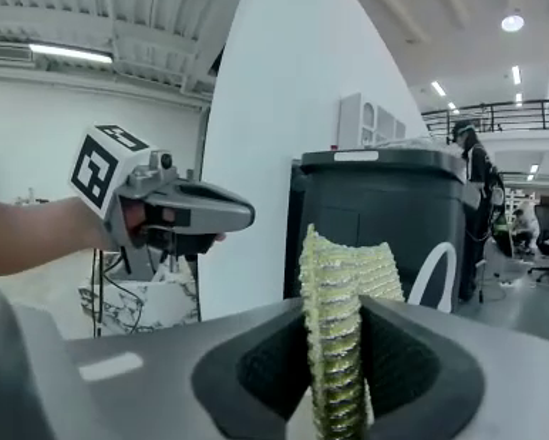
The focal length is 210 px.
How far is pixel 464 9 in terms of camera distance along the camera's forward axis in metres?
2.071

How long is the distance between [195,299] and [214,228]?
76.8 centimetres

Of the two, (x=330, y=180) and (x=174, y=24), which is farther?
(x=174, y=24)

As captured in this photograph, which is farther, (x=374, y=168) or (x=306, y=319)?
(x=374, y=168)

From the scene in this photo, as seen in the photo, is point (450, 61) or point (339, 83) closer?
point (339, 83)

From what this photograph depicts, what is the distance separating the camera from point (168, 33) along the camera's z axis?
1905 millimetres

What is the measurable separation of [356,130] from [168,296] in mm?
1775

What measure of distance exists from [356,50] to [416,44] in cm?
428.7

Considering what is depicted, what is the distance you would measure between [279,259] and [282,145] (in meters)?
0.365

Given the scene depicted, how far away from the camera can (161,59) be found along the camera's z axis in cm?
238.8

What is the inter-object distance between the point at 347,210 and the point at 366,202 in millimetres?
60

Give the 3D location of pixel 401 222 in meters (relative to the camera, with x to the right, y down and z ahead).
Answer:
(0.305, 0.014, 0.462)

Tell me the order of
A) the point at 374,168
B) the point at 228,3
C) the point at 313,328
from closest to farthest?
1. the point at 313,328
2. the point at 374,168
3. the point at 228,3

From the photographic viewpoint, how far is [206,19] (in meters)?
1.615

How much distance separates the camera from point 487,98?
288.3cm

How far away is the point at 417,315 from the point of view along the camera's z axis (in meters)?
0.071

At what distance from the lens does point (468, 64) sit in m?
2.800

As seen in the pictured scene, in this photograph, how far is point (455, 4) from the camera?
2.104 m

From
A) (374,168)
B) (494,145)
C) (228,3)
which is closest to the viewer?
(374,168)

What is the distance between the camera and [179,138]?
3.422 m

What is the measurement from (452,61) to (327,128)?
15.863 feet

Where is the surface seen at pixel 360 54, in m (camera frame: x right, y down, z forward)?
(0.838, -1.817, 1.807)

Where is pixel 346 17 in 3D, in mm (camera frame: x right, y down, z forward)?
(619, -2175, 1632)
